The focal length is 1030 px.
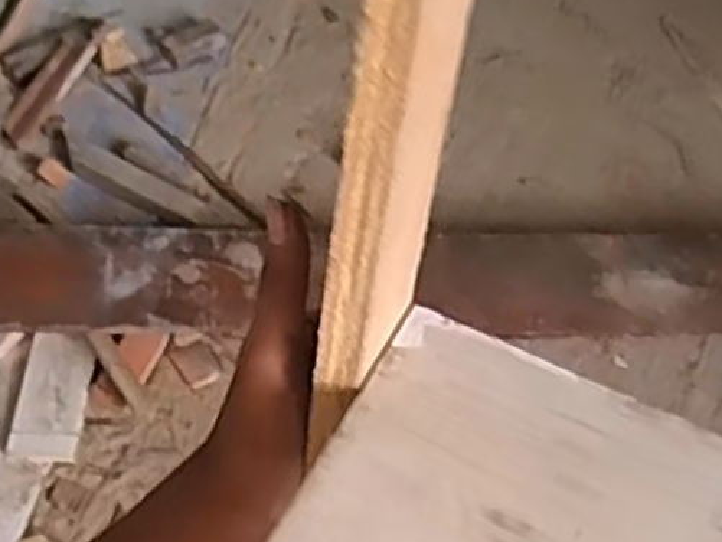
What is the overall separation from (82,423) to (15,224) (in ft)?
0.676

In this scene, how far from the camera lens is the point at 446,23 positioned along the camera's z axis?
32.3 centimetres

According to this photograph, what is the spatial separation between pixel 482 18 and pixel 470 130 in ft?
0.600

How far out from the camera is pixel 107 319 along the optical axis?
91.6cm

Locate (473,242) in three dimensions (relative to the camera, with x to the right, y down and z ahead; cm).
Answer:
(11.1, -2.3, 102.0)

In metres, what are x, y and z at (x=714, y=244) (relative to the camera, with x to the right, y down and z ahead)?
(0.362, -0.023, 1.060)

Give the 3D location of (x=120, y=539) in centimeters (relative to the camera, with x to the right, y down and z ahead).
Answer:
(-9.3, 10.5, 38.9)

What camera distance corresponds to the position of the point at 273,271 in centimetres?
39.3

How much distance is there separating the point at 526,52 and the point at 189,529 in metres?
0.954

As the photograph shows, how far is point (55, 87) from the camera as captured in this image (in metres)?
1.112

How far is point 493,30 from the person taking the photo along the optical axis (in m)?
1.246

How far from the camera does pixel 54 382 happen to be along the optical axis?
2.995 feet

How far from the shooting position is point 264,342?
15.55 inches

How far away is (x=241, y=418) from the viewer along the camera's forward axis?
0.396 meters

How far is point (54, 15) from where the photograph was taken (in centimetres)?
120.6
